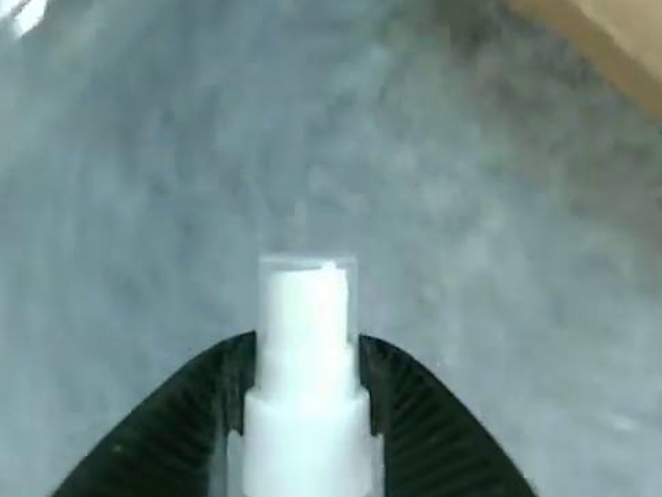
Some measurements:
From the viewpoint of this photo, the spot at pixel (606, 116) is 161mm away.
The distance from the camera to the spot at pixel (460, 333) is 176mm.
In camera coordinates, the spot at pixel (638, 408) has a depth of 178mm.
